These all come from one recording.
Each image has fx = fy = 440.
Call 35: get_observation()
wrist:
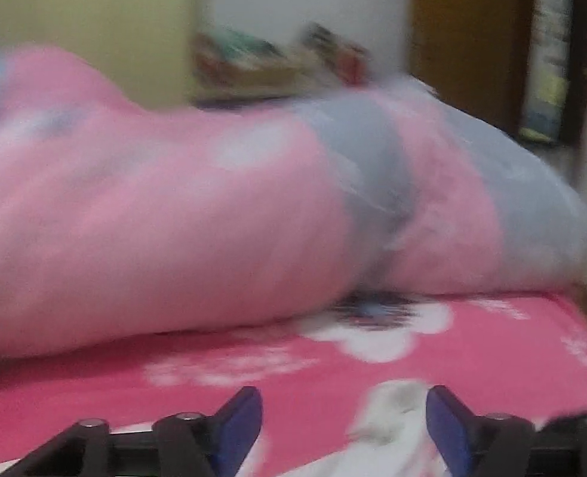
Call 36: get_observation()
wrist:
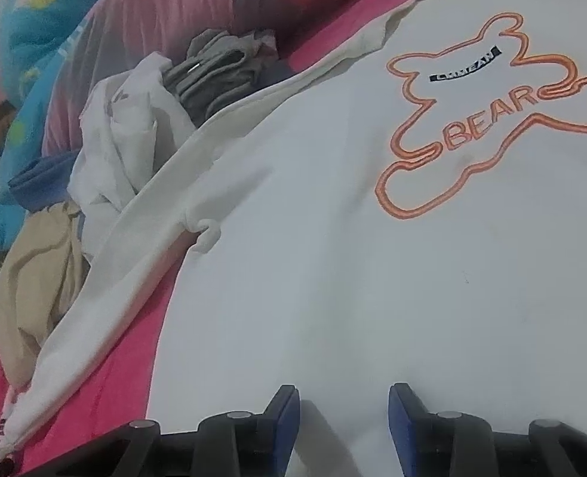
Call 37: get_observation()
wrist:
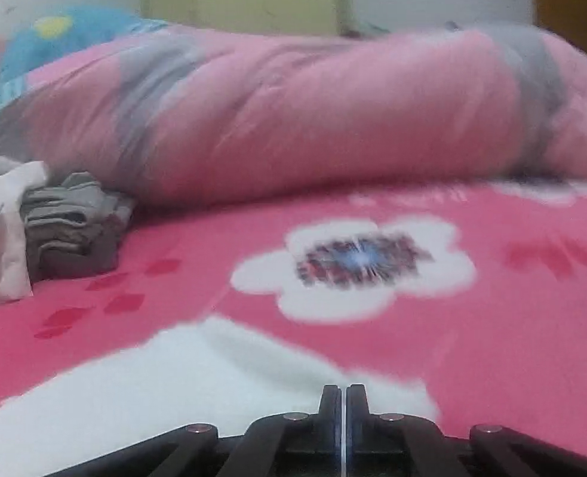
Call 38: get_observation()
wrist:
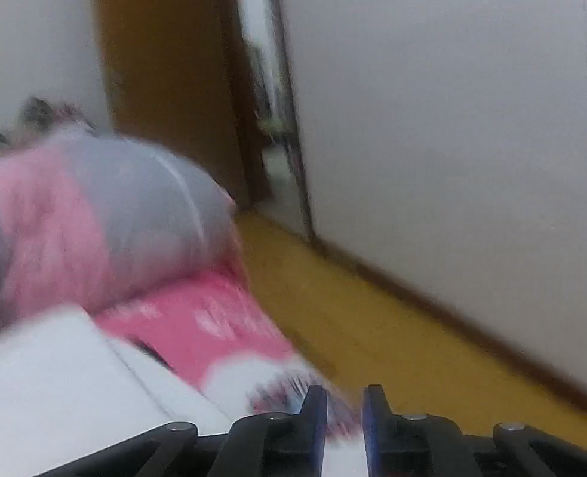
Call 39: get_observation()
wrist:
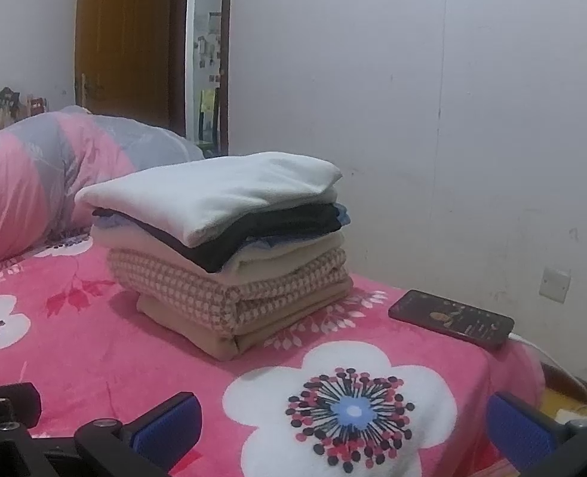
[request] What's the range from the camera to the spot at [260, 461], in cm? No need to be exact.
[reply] 34 centimeters
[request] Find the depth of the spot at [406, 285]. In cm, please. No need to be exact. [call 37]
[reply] 39 centimeters
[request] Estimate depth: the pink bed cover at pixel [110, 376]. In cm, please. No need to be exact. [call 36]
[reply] 34 centimeters
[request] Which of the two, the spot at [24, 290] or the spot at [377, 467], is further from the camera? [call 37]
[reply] The spot at [24, 290]
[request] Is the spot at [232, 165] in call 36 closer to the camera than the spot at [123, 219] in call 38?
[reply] Yes
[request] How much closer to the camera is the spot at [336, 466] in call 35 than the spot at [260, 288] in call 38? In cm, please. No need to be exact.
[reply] 135 centimeters
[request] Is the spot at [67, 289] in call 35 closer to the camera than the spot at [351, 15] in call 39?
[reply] Yes
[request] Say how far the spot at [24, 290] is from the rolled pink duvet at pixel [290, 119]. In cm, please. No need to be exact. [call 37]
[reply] 41 centimeters
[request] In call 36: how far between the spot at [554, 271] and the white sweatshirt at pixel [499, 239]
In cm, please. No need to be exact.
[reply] 3 centimeters
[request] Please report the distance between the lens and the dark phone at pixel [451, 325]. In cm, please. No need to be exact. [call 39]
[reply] 52 centimeters
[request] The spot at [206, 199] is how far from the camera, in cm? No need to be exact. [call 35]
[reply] 50 centimeters
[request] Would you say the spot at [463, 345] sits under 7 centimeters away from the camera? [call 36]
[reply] No
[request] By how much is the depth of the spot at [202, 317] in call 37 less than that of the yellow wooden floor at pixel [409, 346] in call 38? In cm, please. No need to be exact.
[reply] 89 centimeters
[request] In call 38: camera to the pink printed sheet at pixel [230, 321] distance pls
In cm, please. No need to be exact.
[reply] 59 centimeters
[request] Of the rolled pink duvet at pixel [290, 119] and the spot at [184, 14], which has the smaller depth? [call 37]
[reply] The rolled pink duvet at pixel [290, 119]
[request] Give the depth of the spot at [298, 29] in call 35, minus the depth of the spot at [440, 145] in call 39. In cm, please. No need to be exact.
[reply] 78 centimeters
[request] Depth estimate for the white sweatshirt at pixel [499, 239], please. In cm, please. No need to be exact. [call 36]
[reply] 16 centimeters
